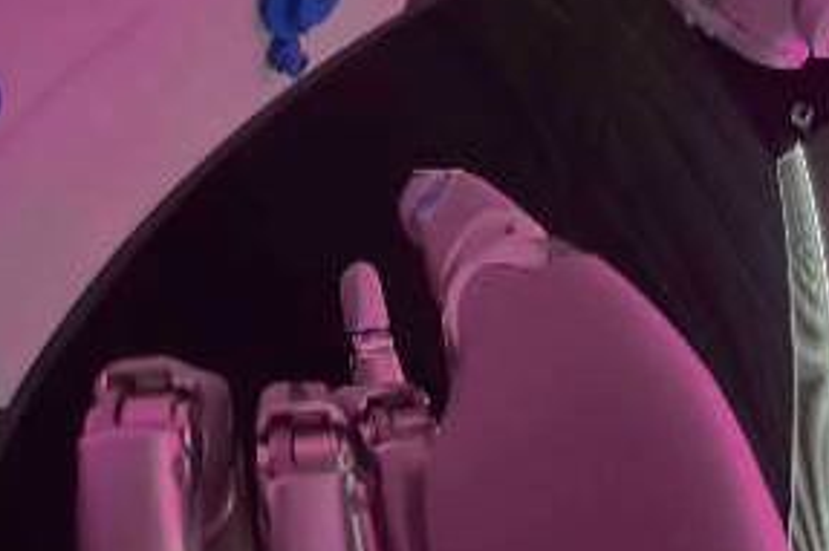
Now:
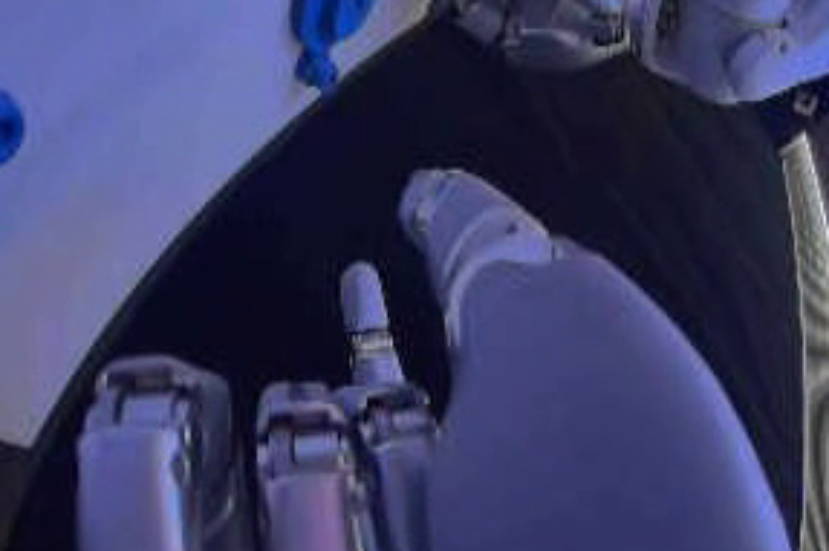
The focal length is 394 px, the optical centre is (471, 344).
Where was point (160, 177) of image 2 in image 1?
[134, 153]
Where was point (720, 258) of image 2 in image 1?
[712, 266]
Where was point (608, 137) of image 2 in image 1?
[599, 141]
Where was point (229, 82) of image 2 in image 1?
[200, 66]
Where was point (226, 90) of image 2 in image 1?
[198, 74]
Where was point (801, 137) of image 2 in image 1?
[797, 148]
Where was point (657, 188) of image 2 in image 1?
[648, 194]
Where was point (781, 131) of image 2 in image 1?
[779, 141]
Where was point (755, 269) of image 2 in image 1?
[747, 279]
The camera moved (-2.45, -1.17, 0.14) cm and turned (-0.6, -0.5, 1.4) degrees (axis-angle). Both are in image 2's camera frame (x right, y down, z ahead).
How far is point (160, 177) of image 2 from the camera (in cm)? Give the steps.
Same point in image 1: (134, 153)
Lens distortion: too large to triangulate
Depth ≈ 15.1 cm
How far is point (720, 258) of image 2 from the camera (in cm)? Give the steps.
Same point in image 1: (712, 266)
Lens distortion: too large to triangulate
Depth ≈ 117.5 cm
